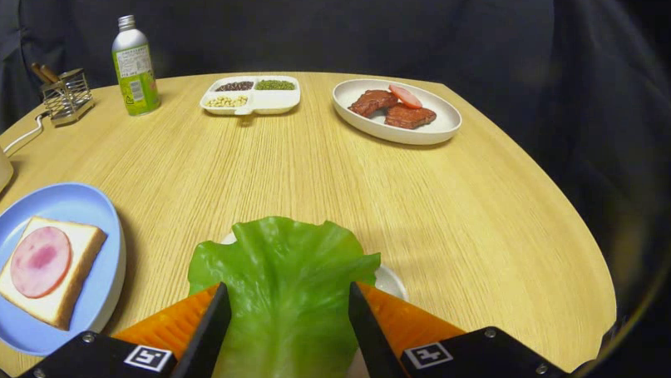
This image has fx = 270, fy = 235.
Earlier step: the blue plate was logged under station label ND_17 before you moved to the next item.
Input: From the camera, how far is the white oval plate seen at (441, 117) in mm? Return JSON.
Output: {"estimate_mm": 420}
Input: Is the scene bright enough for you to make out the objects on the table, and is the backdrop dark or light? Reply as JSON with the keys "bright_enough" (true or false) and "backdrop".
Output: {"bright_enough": true, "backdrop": "dark"}
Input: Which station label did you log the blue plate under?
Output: Station label ND_17
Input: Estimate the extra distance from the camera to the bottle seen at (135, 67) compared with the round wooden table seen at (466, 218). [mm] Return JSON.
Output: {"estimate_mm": 41}
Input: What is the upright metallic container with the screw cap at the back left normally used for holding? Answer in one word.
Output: Drink
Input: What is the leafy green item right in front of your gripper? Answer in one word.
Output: Lettuce
